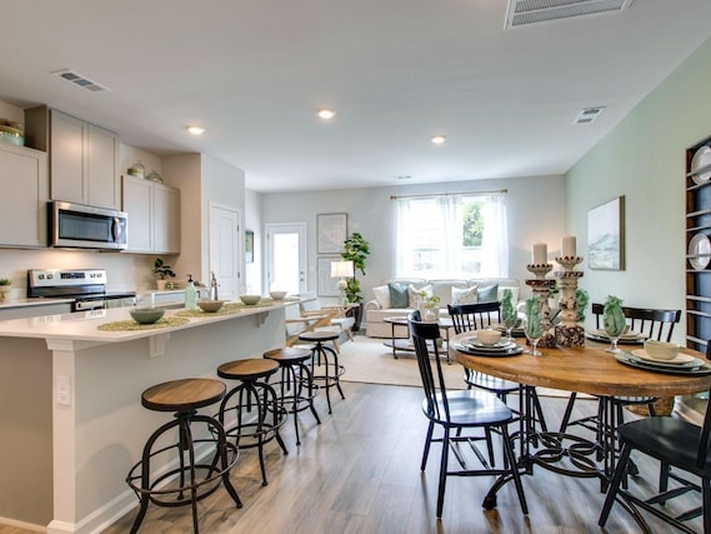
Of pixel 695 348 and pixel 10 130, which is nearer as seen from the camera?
pixel 695 348

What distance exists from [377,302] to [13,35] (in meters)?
5.27

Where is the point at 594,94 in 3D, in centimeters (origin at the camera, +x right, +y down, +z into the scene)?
(216, -156, 334)

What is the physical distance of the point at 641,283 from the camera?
3534 mm

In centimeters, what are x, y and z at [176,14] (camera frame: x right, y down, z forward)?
(-107, -151, 230)

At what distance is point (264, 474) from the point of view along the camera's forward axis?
7.17ft

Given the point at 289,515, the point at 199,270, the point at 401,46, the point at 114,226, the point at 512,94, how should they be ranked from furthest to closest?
1. the point at 199,270
2. the point at 114,226
3. the point at 512,94
4. the point at 401,46
5. the point at 289,515

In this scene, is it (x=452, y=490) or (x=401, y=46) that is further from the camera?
(x=401, y=46)

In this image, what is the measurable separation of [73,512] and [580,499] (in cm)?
244

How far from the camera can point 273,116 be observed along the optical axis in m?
3.88

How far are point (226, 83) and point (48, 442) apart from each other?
272 centimetres

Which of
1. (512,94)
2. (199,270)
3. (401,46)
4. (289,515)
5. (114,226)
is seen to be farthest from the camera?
(199,270)

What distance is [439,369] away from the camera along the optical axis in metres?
1.86

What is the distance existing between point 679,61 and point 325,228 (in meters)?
5.72

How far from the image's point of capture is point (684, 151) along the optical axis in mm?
2796

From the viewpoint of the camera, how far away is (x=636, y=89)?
3.23 meters

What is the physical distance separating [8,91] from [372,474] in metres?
4.24

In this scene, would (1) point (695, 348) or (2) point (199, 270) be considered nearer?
(1) point (695, 348)

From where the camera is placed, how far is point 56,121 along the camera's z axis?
368 cm

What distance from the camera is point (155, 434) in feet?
5.77

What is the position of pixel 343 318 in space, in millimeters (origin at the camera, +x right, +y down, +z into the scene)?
(-192, 822, 6062)

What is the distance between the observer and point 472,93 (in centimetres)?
331

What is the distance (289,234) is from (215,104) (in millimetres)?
4301
